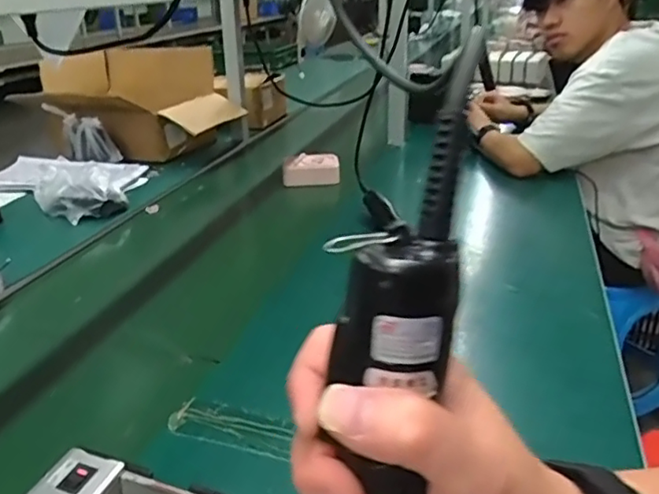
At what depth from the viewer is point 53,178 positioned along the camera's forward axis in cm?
117.9

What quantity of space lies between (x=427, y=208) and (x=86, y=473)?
27.2 centimetres

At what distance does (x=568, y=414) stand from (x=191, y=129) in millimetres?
1102

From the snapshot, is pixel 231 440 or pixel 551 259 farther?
pixel 551 259

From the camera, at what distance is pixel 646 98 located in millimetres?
1231

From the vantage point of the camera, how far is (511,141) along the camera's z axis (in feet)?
4.332

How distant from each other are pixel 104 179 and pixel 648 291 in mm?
1242

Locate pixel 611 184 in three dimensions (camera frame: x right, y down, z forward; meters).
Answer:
(0.610, -0.136, 1.346)

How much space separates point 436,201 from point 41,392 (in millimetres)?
645

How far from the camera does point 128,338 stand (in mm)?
754

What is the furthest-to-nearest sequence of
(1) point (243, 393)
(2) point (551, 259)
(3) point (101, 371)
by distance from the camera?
1. (2) point (551, 259)
2. (3) point (101, 371)
3. (1) point (243, 393)

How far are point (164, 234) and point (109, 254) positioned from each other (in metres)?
0.120

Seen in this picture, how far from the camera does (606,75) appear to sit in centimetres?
121.3

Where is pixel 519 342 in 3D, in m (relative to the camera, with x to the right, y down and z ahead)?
(0.229, 0.116, 0.743)

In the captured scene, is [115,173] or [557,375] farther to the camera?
[115,173]

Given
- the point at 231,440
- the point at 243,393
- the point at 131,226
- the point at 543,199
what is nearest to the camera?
the point at 231,440

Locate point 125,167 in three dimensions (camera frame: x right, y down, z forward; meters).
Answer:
(-0.485, -0.190, 1.397)

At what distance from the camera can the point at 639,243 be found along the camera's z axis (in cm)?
136.2

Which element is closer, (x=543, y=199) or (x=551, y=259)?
(x=551, y=259)

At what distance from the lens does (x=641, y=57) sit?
48.54 inches

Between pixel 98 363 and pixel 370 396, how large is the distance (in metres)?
0.616

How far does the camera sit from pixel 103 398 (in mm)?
714

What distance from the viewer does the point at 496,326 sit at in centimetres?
76.4
